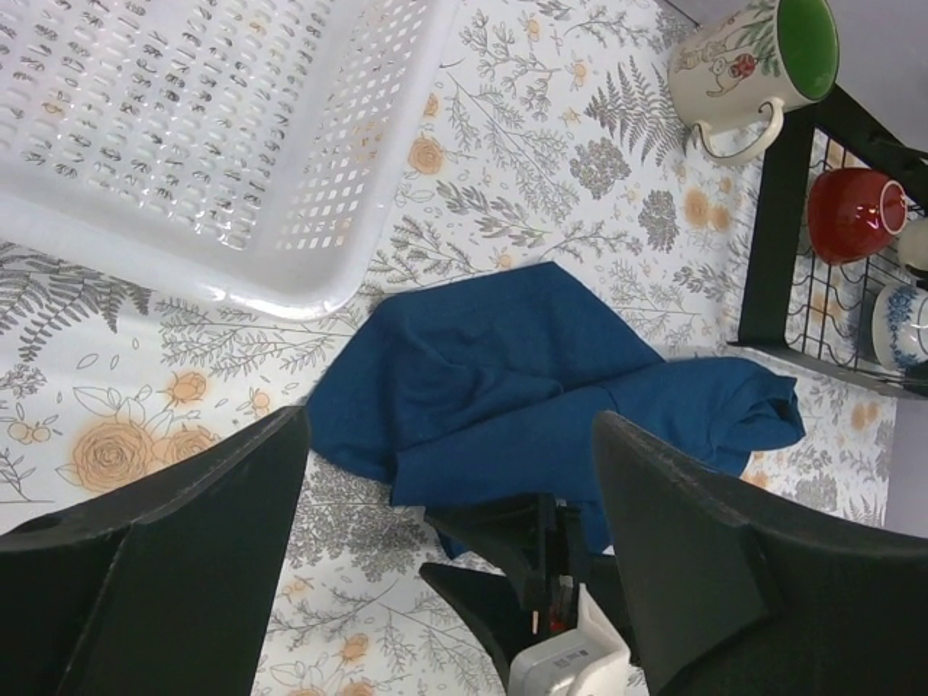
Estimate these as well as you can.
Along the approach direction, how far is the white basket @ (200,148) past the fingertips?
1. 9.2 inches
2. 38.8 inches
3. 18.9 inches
1. 9.2 inches
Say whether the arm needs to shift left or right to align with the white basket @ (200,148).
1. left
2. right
1. left
